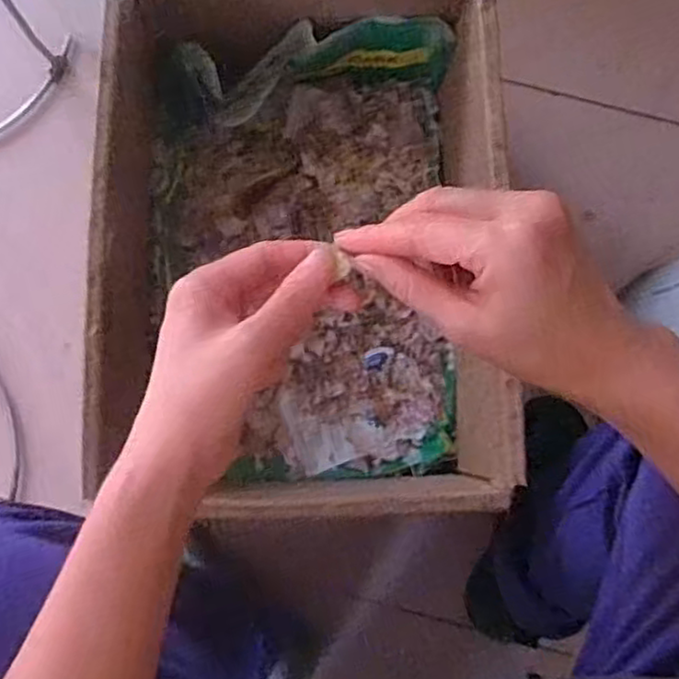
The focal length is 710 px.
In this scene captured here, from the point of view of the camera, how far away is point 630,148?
81.4 centimetres

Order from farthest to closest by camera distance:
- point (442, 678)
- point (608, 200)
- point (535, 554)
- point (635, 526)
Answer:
point (608, 200)
point (442, 678)
point (535, 554)
point (635, 526)

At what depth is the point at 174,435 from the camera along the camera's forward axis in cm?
29.3

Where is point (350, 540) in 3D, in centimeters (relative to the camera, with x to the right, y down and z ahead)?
(1.1, 21.2, 76.2)

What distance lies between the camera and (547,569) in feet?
2.015

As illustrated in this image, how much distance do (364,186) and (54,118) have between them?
368 millimetres

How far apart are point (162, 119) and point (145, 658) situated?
0.575 meters

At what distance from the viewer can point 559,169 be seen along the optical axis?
32.36 inches

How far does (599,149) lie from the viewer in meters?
0.816

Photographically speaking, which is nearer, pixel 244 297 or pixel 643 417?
pixel 643 417

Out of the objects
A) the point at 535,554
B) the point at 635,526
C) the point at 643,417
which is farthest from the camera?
the point at 535,554

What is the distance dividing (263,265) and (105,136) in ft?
1.028

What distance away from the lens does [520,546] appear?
0.634 metres

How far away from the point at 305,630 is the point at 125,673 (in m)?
0.467

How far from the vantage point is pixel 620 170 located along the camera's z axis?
0.818 m

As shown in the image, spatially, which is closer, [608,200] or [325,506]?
[325,506]

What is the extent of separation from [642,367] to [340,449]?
461 millimetres

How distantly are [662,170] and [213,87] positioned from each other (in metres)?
0.519

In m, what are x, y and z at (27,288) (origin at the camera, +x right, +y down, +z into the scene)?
(-0.350, -0.057, 0.778)

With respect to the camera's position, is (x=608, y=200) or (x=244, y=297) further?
(x=608, y=200)

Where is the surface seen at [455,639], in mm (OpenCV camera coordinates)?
(120, 309, 753)

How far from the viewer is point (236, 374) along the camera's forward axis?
11.98 inches

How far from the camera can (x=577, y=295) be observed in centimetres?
28.6
